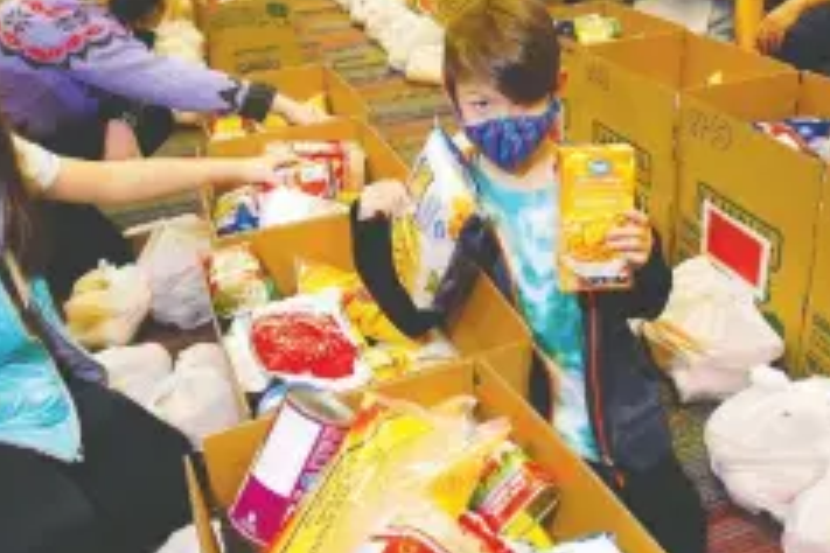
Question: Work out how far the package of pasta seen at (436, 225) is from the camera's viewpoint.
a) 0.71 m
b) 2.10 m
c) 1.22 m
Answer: c

